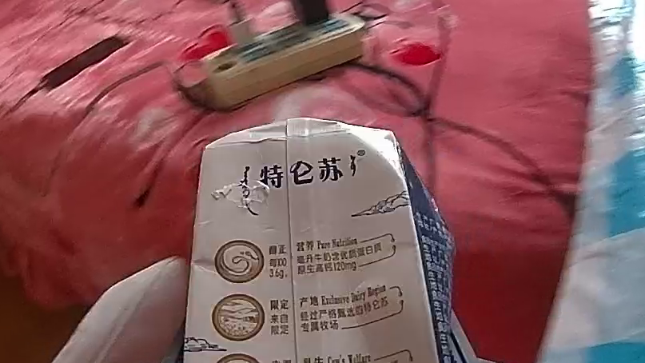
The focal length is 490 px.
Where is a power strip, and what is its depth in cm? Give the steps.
Position in the image: (288, 53)
Endpoints: (193, 91), (365, 23)
Span in the image = √((365 − 193)² + (91 − 23)²) = 185 px
Physical span ≈ 19.1 cm
Distance from the camera = focal length × physical span / span in the image = 490 × 19.1 / 185 = 50.6 cm
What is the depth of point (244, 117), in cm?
44.2
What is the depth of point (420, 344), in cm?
9.0
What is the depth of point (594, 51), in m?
0.32
